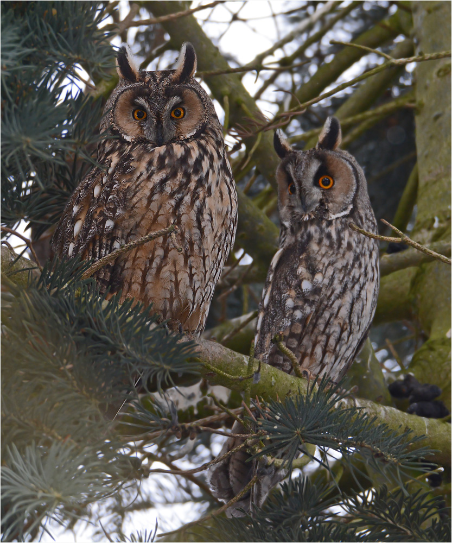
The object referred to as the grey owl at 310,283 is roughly 360 mm long.
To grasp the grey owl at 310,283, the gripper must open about 99 mm.
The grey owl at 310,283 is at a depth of 743 mm.
